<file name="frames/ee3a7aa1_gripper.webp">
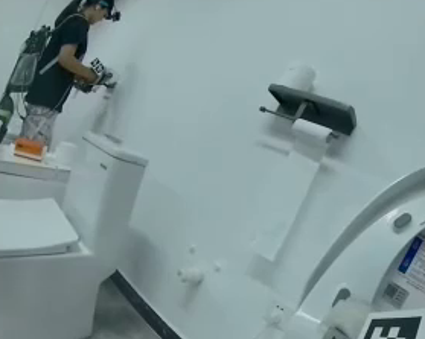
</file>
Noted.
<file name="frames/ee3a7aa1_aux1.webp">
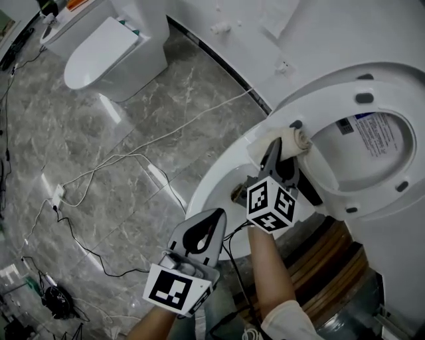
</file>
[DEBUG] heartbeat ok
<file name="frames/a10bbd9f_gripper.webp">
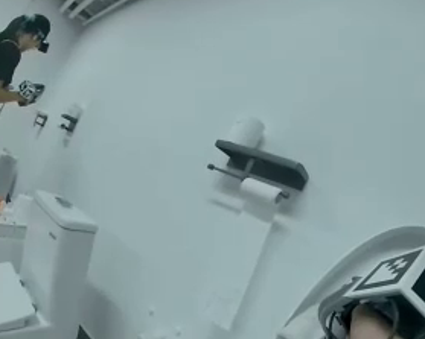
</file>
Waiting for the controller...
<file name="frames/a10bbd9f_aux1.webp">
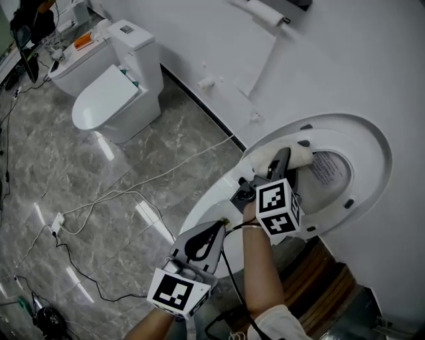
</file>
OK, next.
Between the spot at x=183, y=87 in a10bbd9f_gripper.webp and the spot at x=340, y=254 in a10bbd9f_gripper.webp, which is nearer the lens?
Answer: the spot at x=340, y=254 in a10bbd9f_gripper.webp
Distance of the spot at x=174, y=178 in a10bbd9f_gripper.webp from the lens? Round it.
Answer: 93 cm
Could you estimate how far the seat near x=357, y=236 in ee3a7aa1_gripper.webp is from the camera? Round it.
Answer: 31 cm
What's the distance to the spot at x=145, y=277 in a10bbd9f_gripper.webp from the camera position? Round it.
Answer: 86 cm
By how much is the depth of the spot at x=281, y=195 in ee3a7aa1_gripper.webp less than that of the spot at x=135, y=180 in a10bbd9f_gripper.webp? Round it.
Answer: 44 cm
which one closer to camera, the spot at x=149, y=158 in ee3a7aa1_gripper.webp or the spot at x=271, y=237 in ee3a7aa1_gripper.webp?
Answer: the spot at x=271, y=237 in ee3a7aa1_gripper.webp
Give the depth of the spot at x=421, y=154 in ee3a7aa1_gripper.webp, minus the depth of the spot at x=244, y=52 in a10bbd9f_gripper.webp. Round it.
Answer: -57 cm
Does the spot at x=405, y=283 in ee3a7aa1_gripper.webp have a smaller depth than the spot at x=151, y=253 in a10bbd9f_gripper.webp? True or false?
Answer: true
